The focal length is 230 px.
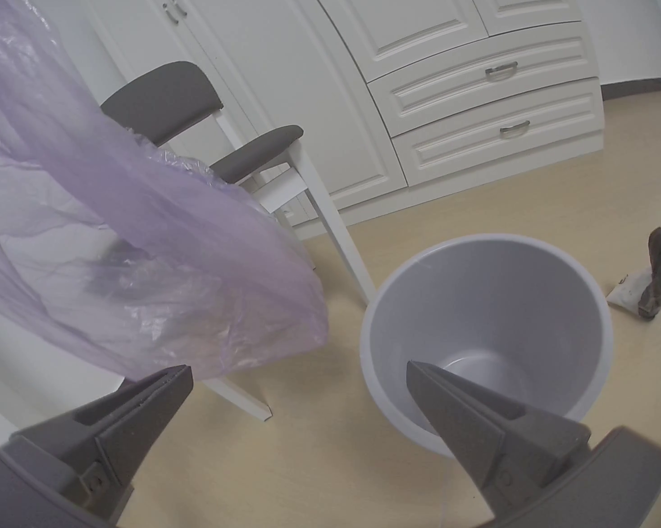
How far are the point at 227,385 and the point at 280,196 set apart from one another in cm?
34.3

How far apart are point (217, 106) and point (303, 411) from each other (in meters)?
0.769

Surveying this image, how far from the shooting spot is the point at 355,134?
69.1 centimetres

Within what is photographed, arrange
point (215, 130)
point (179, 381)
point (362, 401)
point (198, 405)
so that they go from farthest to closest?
point (215, 130)
point (198, 405)
point (362, 401)
point (179, 381)

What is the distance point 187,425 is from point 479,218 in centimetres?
100.1

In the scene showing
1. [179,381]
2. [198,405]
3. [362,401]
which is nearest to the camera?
[179,381]

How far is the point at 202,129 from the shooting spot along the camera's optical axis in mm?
730

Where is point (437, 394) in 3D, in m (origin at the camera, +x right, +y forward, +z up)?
(0.039, 0.075, -0.046)

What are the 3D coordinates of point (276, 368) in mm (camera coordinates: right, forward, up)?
(-128, 547, -264)

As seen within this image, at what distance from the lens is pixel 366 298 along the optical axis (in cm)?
47.6

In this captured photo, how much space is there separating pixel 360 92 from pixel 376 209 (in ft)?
1.366

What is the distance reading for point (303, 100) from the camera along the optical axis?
63.6 cm

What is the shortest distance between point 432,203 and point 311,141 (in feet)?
1.552

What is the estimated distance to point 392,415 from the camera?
16.0 cm

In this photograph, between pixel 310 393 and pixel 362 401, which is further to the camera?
pixel 310 393

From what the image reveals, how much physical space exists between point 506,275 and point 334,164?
25.94 inches

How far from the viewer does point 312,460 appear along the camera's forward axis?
0.345 m

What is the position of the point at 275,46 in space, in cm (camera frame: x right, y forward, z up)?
(-14.2, 52.4, 65.8)

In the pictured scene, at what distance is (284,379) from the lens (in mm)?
513

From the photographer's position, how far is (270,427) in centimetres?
42.3

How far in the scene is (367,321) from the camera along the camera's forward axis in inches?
9.59

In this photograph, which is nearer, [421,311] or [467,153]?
[421,311]

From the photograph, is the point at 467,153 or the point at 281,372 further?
the point at 467,153
